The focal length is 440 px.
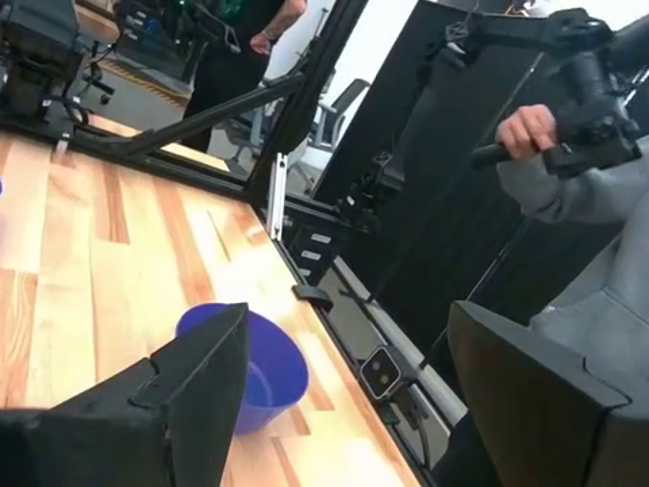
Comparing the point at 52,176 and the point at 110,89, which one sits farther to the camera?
the point at 110,89

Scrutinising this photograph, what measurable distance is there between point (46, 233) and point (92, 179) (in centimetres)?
16.9

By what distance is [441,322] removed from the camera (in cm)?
257.2

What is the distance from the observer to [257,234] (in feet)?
2.367

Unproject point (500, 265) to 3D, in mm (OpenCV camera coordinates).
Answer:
(945, 120, 2366)

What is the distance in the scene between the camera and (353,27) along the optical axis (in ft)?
2.316

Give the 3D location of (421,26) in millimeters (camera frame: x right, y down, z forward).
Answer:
(686, -1546, 3135)

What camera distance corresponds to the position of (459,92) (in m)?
2.780

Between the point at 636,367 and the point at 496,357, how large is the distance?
0.535 metres

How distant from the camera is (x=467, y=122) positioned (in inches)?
106.07

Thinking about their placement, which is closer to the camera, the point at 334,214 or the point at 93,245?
the point at 93,245

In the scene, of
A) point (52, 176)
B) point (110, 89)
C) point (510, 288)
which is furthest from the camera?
point (110, 89)

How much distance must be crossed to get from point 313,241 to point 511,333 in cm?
84.9

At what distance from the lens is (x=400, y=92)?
3.160 meters

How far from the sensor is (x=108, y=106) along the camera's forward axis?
9.995 feet

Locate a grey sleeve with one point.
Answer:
[630,202]

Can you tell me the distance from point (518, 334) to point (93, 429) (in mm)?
74

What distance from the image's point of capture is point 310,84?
2.420 feet
